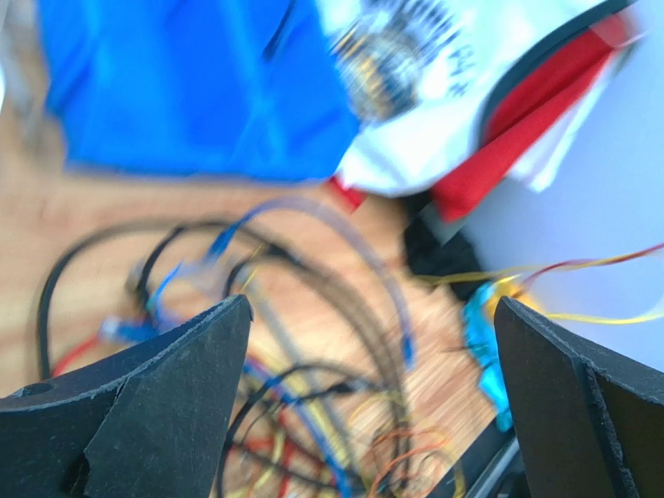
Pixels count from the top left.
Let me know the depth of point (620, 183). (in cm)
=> The camera is 64.7 cm from point (620, 183).
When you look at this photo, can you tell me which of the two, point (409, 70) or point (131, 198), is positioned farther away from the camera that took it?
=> Point (409, 70) lies farther out.
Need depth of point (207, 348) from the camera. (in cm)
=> Roughly 11.3 cm from the viewpoint.
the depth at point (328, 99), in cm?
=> I'd estimate 58.3 cm.
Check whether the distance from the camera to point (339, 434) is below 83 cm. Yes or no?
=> Yes.
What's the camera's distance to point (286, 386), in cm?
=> 41.3 cm.
